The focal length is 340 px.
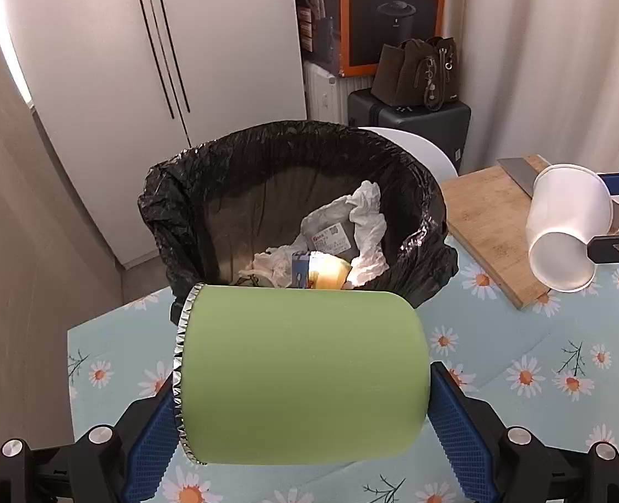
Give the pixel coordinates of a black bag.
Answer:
(299, 211)

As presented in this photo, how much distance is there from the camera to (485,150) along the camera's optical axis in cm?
110.1

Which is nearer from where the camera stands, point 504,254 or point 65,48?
point 504,254

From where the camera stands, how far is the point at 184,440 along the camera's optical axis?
9.1cm

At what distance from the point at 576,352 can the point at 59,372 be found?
996 mm

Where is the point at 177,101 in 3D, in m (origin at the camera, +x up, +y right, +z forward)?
(0.559, -0.478, 1.095)

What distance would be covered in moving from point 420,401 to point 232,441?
0.204 ft

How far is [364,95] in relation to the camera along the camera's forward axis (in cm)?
109.5

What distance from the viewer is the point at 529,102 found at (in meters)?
0.82

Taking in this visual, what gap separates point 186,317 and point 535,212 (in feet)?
0.79

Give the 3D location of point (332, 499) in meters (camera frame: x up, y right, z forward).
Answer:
(-0.236, 0.022, 0.262)

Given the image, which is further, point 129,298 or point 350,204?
point 129,298

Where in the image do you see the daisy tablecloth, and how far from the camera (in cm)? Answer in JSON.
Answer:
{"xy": [558, 377], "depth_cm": 31.7}

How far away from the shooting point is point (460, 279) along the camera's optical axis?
1.406ft

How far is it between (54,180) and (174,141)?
48.7 centimetres

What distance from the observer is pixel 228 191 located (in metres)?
0.37

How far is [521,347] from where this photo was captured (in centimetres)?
35.1

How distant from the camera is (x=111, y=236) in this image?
1321 mm

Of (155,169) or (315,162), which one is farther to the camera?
(315,162)

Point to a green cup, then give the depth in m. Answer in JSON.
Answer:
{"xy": [301, 377], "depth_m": 0.096}
